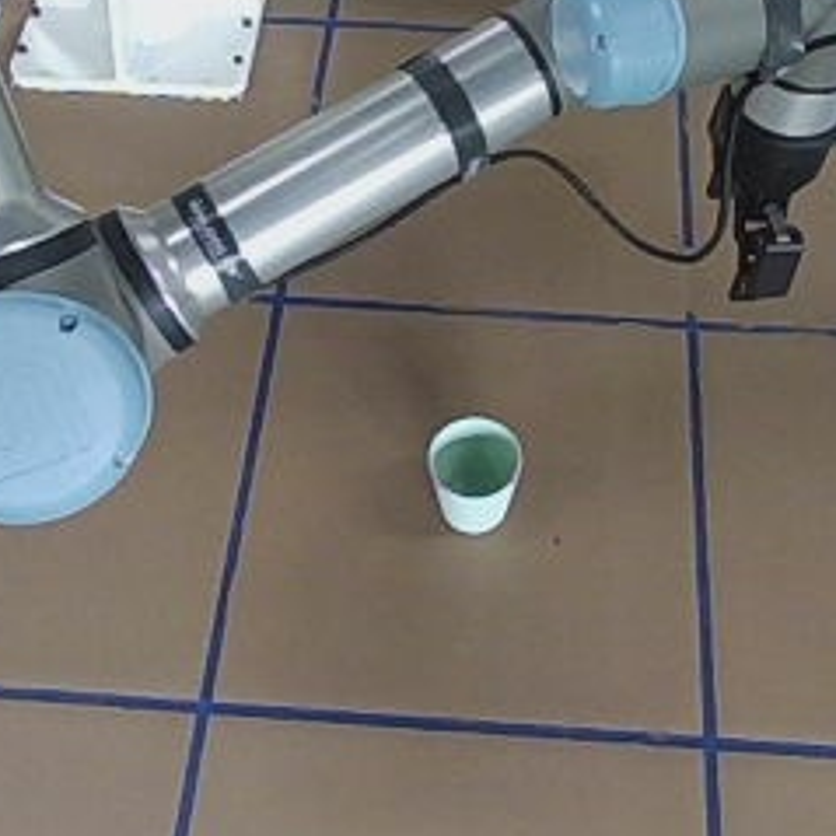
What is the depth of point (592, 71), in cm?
68.6
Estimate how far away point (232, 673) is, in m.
1.038
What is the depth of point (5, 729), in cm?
101.0
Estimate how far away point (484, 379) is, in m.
1.197
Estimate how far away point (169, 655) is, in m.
1.048
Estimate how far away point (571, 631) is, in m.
1.058
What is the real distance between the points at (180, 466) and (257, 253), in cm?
42.5
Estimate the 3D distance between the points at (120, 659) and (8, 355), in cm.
52.0
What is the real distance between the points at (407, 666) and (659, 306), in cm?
43.5
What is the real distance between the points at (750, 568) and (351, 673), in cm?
34.5
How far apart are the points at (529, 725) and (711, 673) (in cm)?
15.3
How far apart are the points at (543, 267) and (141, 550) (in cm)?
46.8
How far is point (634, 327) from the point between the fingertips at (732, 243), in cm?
28.2
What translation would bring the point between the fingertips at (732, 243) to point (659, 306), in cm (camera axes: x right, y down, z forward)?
-0.7, 3.7, 29.5
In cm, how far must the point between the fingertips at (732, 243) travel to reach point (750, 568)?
29.9
